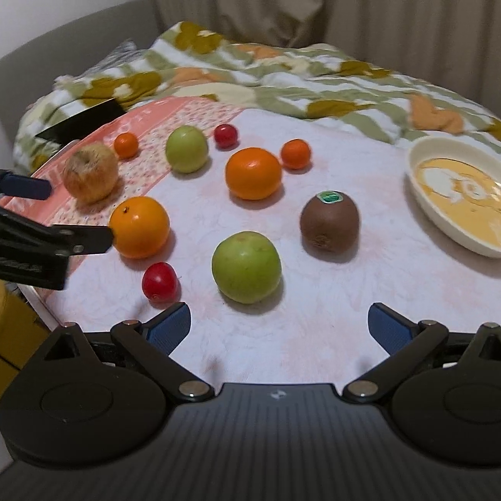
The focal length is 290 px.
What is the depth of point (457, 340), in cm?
7.9
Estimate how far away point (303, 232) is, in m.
0.246
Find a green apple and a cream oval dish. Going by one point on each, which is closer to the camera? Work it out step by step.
Green apple: at (246, 266), depth ≈ 19.8 cm
Cream oval dish: at (469, 194), depth ≈ 29.9 cm
Depths: 19.8 < 29.9
Answer: green apple
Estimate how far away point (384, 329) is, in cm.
11.5
